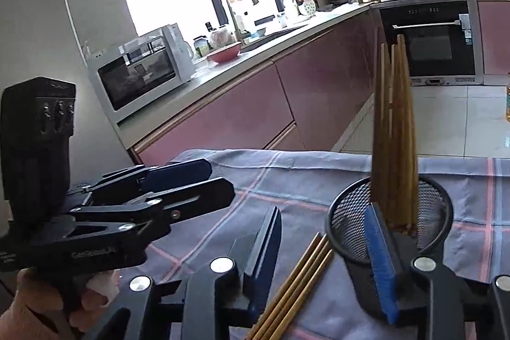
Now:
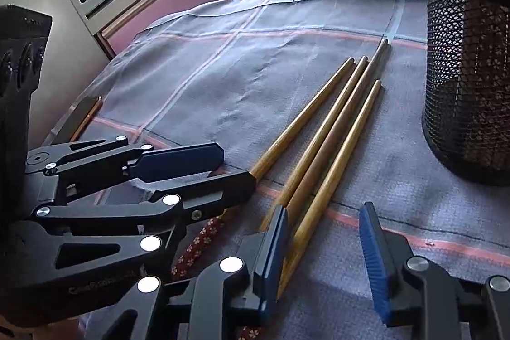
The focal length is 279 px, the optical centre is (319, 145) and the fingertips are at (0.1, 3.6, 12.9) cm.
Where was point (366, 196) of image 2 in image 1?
[313, 322]
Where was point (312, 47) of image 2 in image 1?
[297, 218]
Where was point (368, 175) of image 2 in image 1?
[315, 310]
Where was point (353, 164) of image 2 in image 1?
[306, 303]
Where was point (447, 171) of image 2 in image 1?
[363, 311]
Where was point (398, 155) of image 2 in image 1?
[335, 300]
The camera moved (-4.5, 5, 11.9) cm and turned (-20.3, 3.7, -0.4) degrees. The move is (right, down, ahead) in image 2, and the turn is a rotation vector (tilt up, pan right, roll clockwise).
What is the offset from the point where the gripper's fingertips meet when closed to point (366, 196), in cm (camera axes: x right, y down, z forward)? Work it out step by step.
Same point in image 1: (313, 322)
Lens distortion: large, but it has little effect on this depth
Without the rotation = (313, 322) rotated by (20.3, -3.7, 0.4) degrees = (296, 205)
Shift in x = 296 - 366 = -70 px
Pixels from centre = 296 - 319 = -23 px
Depth = (focal length · move right - pixels from centre · move ahead) / shift = (279 · (-4.5) - (-23) · 11.9) / (-70) = (-1255.5 - (-273.7)) / (-70) = -981.8 / (-70) = 14.0 cm
Right of the camera = (x - centre x) · depth / focal length = (366 - 319) · 14.0 / 279 = 2.4 cm
Down from the camera = (y - centre y) · depth / focal length = (196 - 145) · 14.0 / 279 = 2.6 cm
Offset = (right, down, depth) - fingertips = (2.4, 2.6, 14.0) - (0.1, 3.6, 12.9) = (2.3, -1.0, 1.1) cm
Would closing now pinch that exact spot? maybe
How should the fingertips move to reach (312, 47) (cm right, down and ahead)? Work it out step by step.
Same point in image 1: (297, 218)
Lens distortion: too large to triangulate
Depth ≈ 22.6 cm
Right of the camera ≈ -0.7 cm
Down from the camera ≈ -8.3 cm
Offset = (right, down, depth) - fingertips = (-0.7, -8.3, 22.6) - (0.1, 3.6, 12.9) = (-0.8, -11.9, 9.7) cm
Would closing now pinch that exact spot? no
